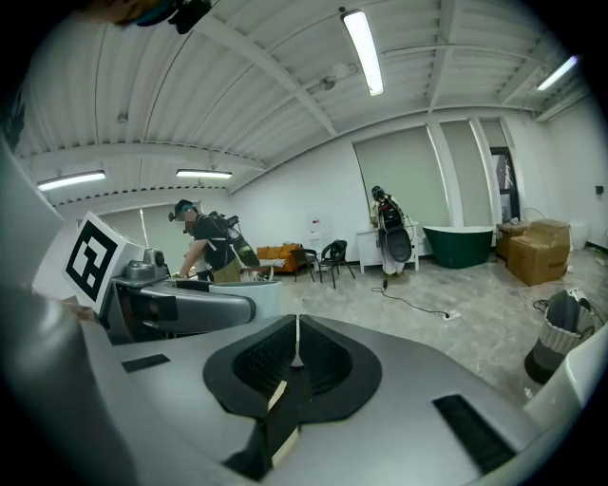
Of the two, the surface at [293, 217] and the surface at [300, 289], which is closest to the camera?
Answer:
the surface at [300, 289]
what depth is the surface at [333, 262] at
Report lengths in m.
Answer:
approximately 2.27 meters
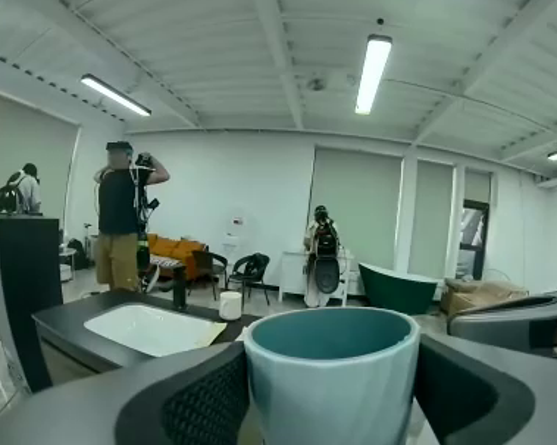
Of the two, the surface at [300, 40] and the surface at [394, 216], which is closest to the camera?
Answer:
the surface at [300, 40]
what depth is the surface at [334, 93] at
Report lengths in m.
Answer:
approximately 2.65 meters
